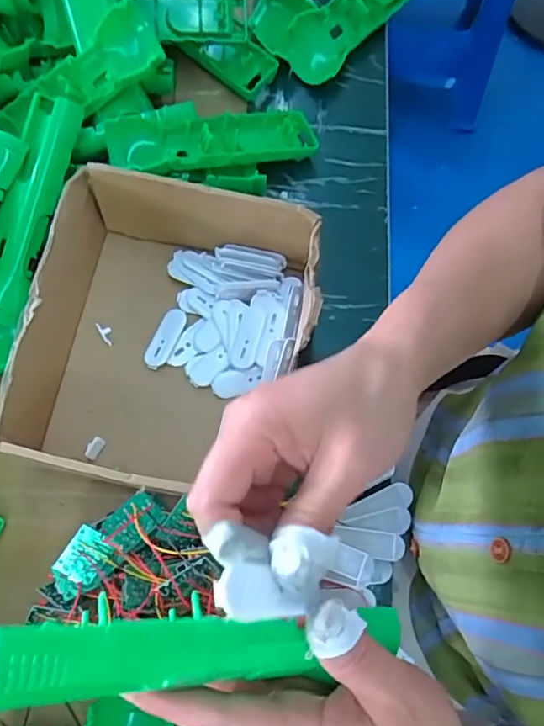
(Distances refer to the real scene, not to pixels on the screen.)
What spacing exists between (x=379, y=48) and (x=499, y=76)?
3.693 feet

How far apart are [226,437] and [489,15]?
4.795 ft

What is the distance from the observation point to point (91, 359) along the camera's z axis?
0.415 m

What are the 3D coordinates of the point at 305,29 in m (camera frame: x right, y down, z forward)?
(0.028, -0.272, 0.502)

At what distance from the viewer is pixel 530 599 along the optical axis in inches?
9.89

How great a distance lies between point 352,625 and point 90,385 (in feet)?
0.920

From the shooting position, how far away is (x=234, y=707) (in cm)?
19.3

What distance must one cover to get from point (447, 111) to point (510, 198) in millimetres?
1242

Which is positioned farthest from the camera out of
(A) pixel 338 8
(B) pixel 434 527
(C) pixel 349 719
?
(A) pixel 338 8

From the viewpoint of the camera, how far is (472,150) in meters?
1.529

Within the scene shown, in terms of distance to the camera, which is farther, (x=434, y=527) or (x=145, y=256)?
(x=145, y=256)

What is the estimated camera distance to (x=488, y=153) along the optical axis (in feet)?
5.160

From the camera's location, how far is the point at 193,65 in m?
0.507

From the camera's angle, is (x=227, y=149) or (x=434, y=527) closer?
(x=434, y=527)

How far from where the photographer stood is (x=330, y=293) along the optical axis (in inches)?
17.80

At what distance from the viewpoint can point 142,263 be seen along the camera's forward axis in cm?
44.8

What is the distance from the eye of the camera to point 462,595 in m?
0.296

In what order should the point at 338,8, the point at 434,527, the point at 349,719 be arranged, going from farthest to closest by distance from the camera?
1. the point at 338,8
2. the point at 434,527
3. the point at 349,719

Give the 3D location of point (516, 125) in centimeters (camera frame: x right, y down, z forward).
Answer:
(65.1, -61.4, 156.4)

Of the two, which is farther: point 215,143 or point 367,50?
point 367,50

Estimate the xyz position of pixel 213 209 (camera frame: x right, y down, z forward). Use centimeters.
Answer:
(-4.1, -10.4, 40.5)

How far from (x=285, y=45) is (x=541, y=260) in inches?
12.27

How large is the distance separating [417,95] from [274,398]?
4.416 ft
